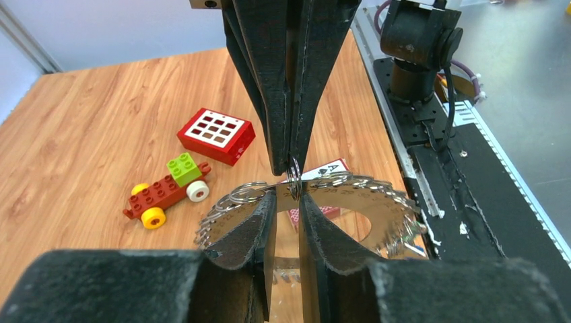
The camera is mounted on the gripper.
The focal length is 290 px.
camera-to-point (98, 206) distance (metres):
0.407
camera-to-point (100, 206) distance (metres):
0.408
camera-to-point (175, 49) distance (metres):
0.697
camera-to-point (510, 143) distance (metres):
0.380
camera-to-point (22, 80) distance (metres):
0.644
camera-to-point (300, 152) distance (metres):
0.134
range to point (453, 195) (metres):
0.348
